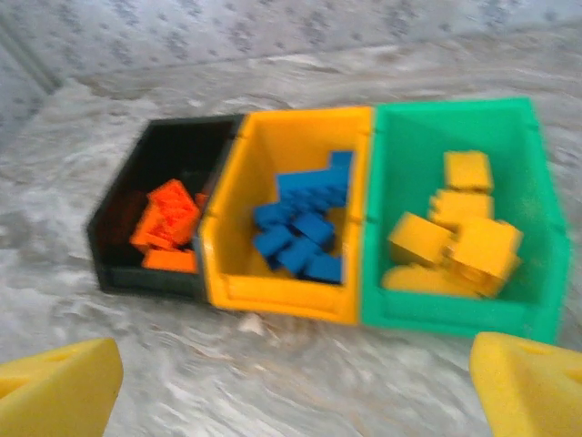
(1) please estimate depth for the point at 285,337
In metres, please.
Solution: 0.294 m.
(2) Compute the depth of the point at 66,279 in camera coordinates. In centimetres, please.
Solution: 38.8 cm.
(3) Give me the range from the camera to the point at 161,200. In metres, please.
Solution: 0.353 m.
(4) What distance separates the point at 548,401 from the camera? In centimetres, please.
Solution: 6.7 cm.
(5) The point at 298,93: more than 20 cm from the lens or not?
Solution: Yes.
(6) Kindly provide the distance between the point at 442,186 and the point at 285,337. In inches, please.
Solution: 7.9 in.
